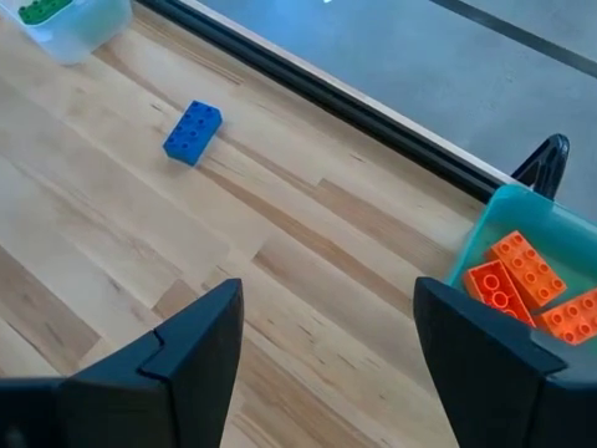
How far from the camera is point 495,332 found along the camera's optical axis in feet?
0.239

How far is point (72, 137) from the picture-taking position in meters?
0.443

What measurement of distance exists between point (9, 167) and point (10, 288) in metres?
0.138

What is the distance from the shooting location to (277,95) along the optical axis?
0.464m

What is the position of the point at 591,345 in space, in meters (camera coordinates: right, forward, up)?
(0.257, 0.352, -0.106)

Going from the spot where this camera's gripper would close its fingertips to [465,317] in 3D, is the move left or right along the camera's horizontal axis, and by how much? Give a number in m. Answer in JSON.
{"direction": "right", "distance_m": 0.023}

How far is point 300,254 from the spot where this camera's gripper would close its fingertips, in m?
0.282

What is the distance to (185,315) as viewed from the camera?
0.081m

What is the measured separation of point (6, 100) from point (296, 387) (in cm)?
45.8

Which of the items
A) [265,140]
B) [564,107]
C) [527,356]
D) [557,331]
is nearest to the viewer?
[527,356]

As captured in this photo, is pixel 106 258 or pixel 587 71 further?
pixel 587 71

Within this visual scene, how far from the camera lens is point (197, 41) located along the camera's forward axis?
0.496 meters

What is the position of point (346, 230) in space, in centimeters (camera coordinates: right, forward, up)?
(4.7, 39.9, -0.7)

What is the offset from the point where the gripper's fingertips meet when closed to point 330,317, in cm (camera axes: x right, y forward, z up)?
(1.9, 25.9, -6.7)

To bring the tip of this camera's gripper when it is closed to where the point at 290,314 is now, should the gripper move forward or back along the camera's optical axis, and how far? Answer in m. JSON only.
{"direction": "forward", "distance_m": 0.259}

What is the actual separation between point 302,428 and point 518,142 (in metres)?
1.412

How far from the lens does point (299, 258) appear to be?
1.276ft

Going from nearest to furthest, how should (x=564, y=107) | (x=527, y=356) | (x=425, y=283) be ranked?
1. (x=527, y=356)
2. (x=425, y=283)
3. (x=564, y=107)

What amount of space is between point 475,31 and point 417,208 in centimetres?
156.2

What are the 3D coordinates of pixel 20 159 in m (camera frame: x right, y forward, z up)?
(-0.302, 0.432, 0.070)

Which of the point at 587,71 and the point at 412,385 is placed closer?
the point at 412,385

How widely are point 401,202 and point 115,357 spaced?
37.4 centimetres

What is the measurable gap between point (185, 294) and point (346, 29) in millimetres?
1560

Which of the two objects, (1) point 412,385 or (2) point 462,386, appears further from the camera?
(1) point 412,385

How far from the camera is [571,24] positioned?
165.5 cm

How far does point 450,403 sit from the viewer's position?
3.40 inches

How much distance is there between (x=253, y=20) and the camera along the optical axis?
1675 millimetres
